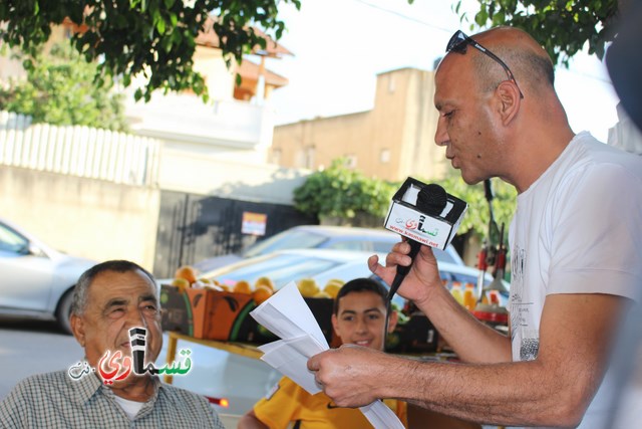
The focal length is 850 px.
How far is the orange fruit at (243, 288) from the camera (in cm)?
514.5
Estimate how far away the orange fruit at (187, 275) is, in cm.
552.7
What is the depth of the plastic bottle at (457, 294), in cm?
611.7
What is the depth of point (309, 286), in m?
5.238
